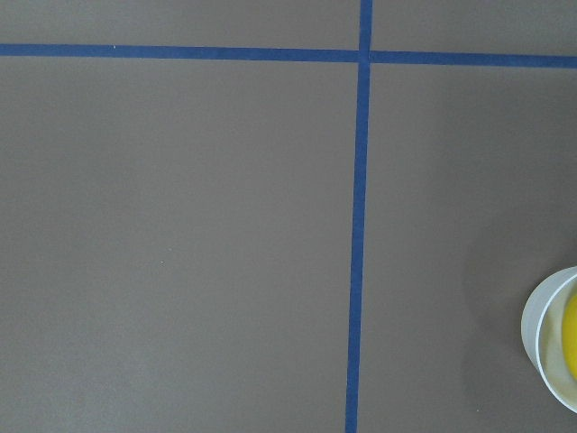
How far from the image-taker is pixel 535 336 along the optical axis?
1.001 ft

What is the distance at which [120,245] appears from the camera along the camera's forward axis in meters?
0.36

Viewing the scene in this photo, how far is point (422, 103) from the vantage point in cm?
34.2

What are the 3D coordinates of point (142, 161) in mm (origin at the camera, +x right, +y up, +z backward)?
(-122, 48, -351)

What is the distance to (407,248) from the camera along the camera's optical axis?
349 millimetres

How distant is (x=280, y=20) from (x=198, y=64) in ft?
0.25

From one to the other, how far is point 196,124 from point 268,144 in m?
0.06

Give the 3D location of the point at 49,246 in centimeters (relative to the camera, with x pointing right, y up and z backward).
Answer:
(-20.5, -2.4, -35.7)

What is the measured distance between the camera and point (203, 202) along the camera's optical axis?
35.2 cm

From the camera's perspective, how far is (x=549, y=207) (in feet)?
1.13

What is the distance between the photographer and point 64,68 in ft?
1.14

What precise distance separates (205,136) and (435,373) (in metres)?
0.28

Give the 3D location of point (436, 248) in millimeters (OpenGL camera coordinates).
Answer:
(123, -25, -349)

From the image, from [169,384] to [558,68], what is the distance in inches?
16.43

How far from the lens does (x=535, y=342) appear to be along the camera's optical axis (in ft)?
0.99

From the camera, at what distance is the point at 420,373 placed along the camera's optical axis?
35.5cm

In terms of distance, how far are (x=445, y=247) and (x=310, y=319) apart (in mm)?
128

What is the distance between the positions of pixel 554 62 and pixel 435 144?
0.379ft
